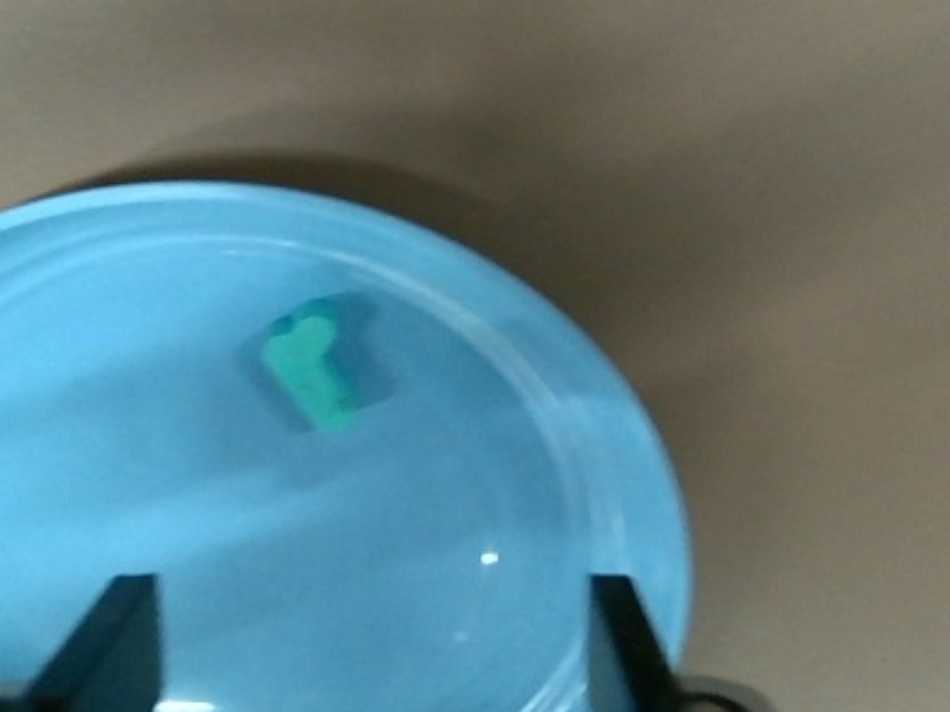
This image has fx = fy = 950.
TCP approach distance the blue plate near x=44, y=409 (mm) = 38
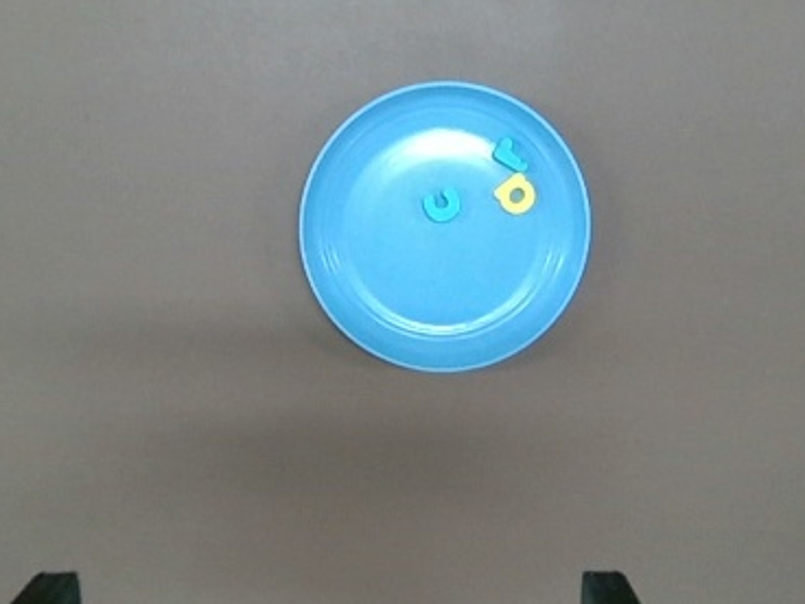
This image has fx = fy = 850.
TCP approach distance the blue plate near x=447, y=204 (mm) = 436
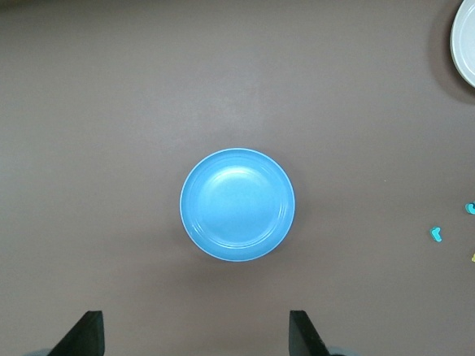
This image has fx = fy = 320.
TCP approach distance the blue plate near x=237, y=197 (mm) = 400
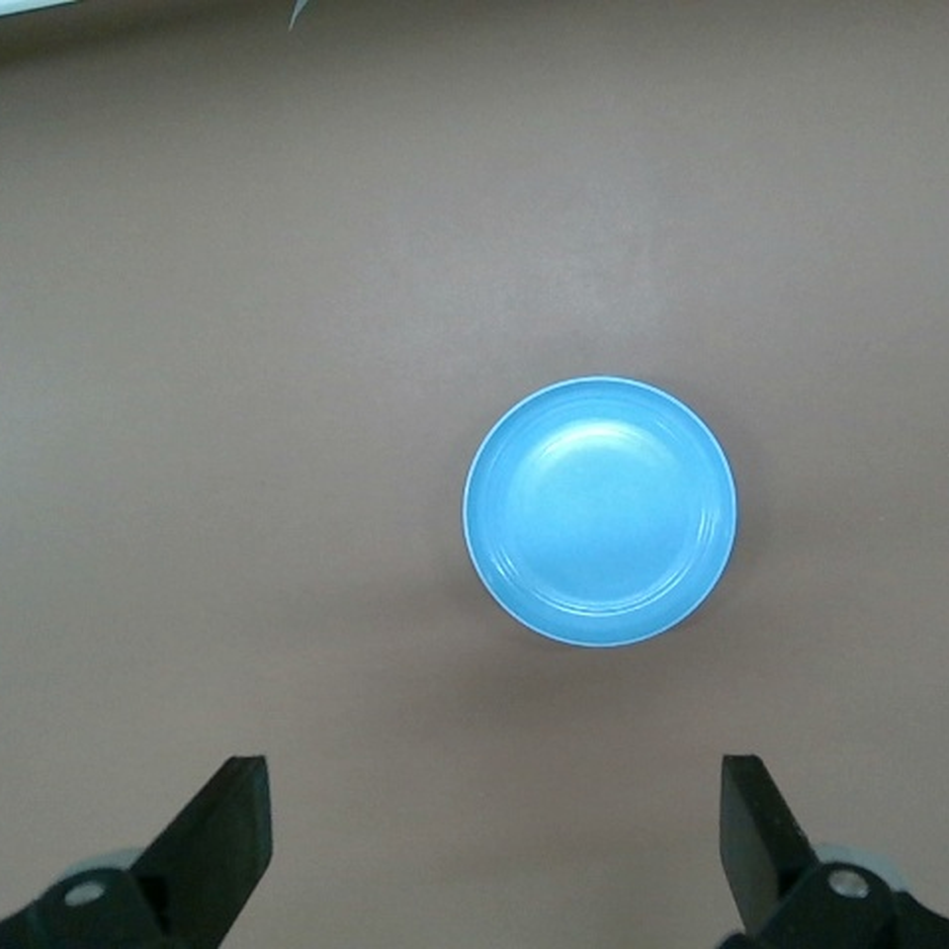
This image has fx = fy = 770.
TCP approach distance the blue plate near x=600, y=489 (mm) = 413
